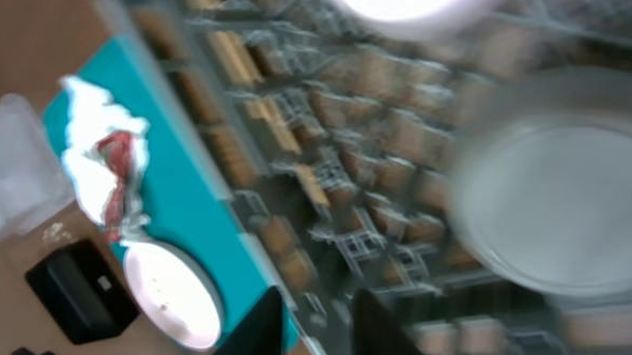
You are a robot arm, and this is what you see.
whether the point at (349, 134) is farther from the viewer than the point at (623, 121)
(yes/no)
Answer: yes
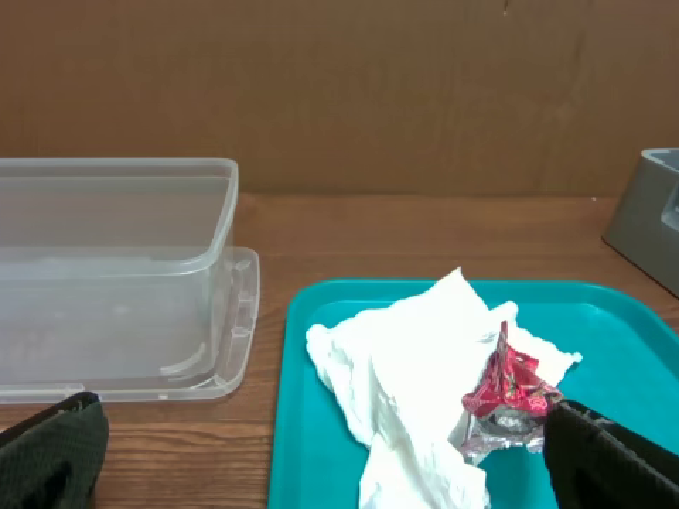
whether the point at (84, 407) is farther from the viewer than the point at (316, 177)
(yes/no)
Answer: no
